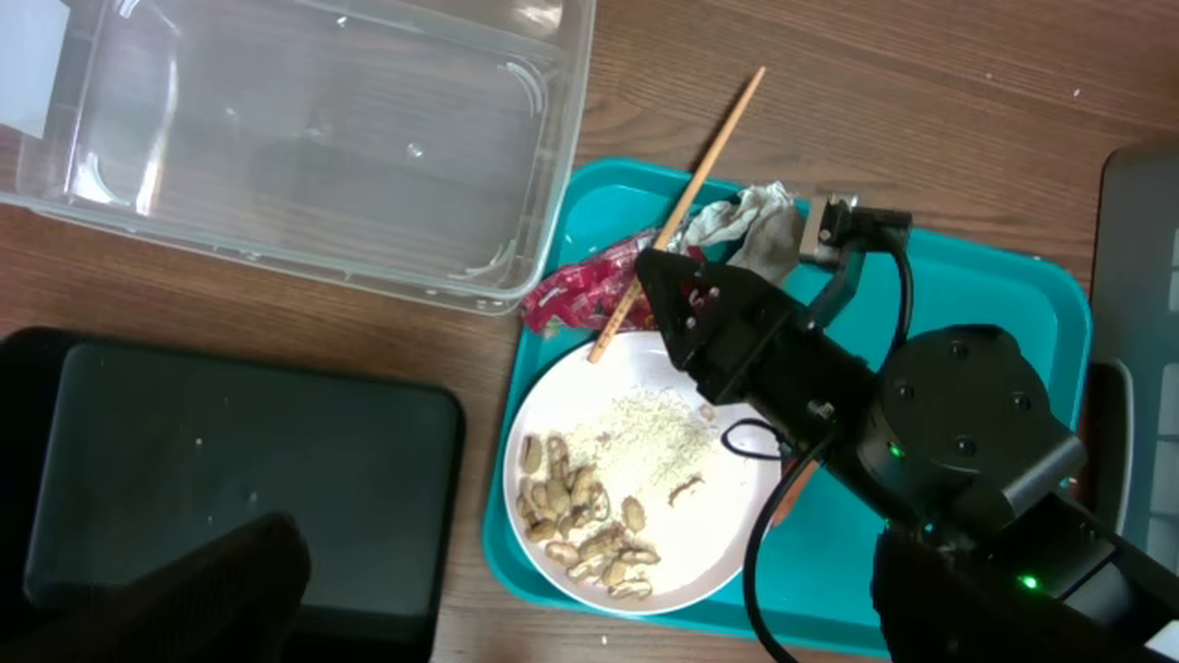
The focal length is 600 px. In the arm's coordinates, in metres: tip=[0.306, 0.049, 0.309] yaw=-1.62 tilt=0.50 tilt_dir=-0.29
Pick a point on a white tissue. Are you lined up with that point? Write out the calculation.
White tissue: pixel (30, 91)
Spot straight below the gripper: (530, 400)
Error right in the image ~ -0.285 m
Error up in the image ~ 0.176 m
Image right, in the arm's axes = (cos(yaw), sin(yaw)) = (cos(-1.62), sin(-1.62)) = (-0.049, -0.999)
Image up, in the arm's axes = (-sin(yaw), cos(yaw)) = (0.999, -0.049)
Move = error right * image right + error up * image up = -0.285 * (-0.049, -0.999) + 0.176 * (0.999, -0.049) = (0.190, 0.276) m
New position = tip + move = (0.306, 0.049) + (0.190, 0.276) = (0.496, 0.325) m
Distance to move = sqrt(0.190**2 + 0.276**2) = 0.335 m
Lined up (within 0.02 m)? 0.335 >= 0.02, so no
